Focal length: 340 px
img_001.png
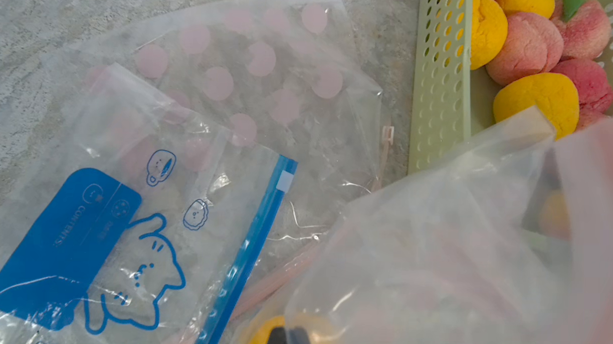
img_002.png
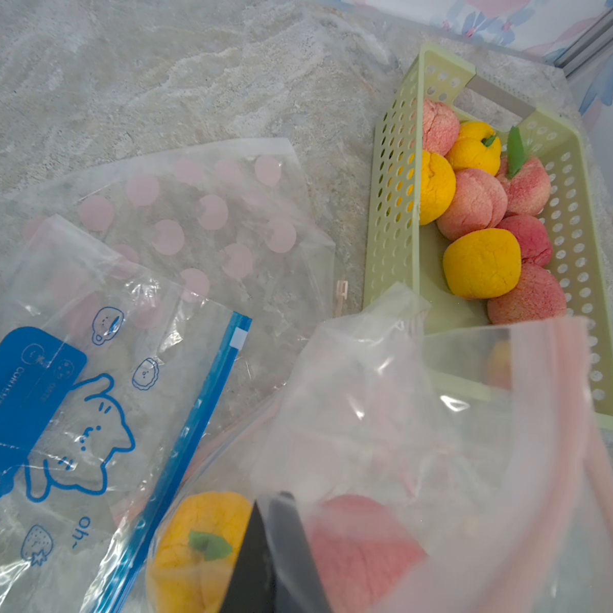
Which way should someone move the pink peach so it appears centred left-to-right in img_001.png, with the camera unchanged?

Left.

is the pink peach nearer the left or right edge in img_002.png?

Right.

